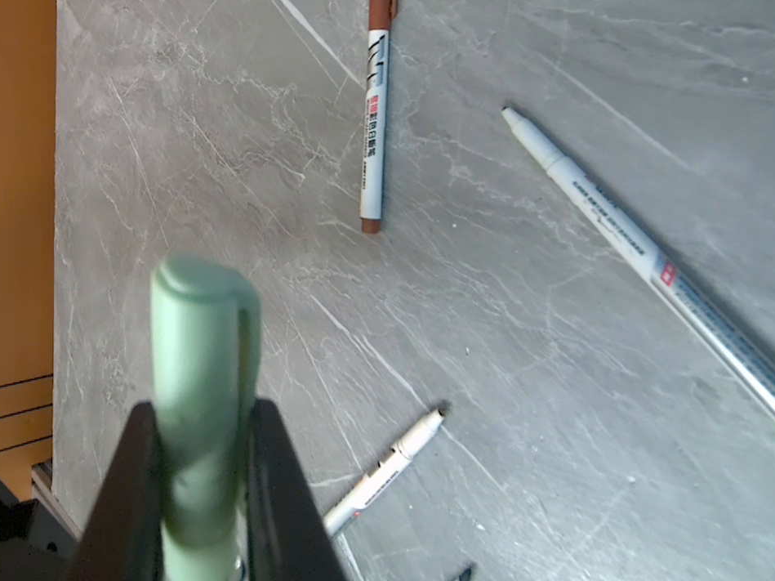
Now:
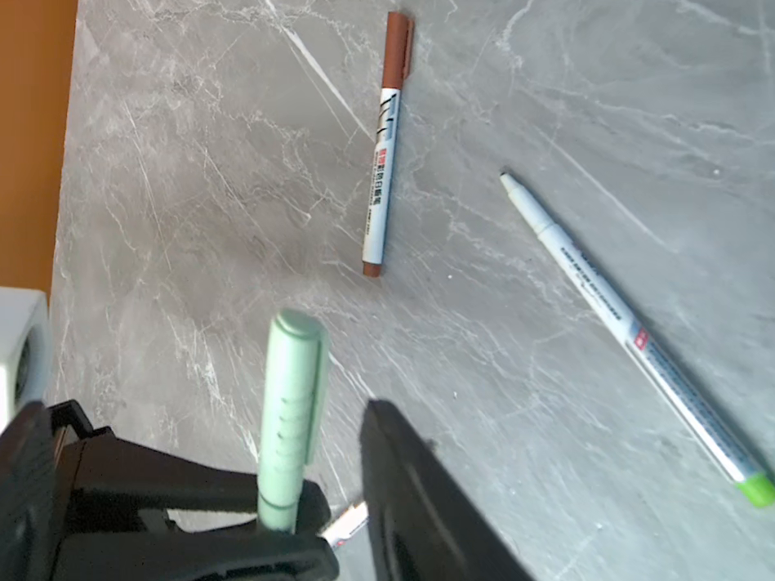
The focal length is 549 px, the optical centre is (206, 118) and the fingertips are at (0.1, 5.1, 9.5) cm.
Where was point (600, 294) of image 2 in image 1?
[620, 228]
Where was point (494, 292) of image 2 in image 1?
[502, 238]
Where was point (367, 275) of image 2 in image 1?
[367, 232]
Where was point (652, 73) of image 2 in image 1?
out of view
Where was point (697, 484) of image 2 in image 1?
[739, 428]
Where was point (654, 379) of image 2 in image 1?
[685, 316]
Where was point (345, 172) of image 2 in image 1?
[336, 125]
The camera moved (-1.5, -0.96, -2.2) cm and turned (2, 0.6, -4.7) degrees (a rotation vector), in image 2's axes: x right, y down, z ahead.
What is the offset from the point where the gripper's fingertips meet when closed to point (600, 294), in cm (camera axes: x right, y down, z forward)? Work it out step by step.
In image 1: (620, 228)
Lens distortion: small, but non-square pixels can throw off triangulation
Estimated depth ≈ 22.0 cm
Right of the camera ≈ 15.9 cm
Down from the camera ≈ 6.6 cm
From the fingertips = (right, down, depth) − fingertips = (15.9, 6.6, 22.0) − (0.1, 5.1, 9.5) = (15.8, 1.5, 12.5) cm
Between the fingers? no
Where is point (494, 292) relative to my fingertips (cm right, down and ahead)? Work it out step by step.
In image 1: (502, 238)
Lens distortion: small, but non-square pixels can throw off triangulation
Estimated depth ≈ 26.1 cm
Right of the camera ≈ 13.7 cm
Down from the camera ≈ 7.8 cm
From the fingertips = (right, down, depth) − fingertips = (13.7, 7.8, 26.1) − (0.1, 5.1, 9.5) = (13.6, 2.7, 16.6) cm
Between the fingers? no
